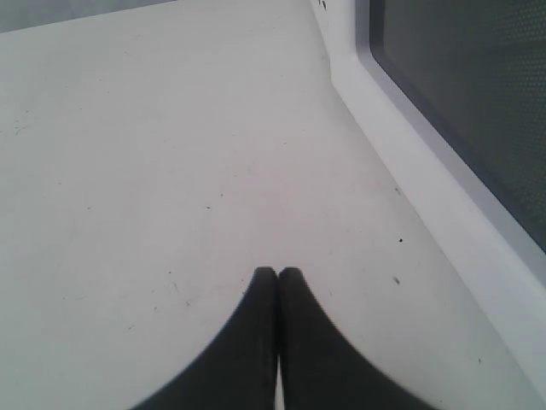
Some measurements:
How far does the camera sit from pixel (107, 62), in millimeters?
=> 529 mm.
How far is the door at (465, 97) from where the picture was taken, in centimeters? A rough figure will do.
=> 23 cm.
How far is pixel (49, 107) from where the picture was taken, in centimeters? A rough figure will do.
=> 47 cm.
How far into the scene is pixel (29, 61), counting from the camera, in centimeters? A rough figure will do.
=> 56 cm.
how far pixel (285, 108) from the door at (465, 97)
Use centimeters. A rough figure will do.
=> 21 cm.
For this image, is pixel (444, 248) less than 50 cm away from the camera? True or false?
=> True.
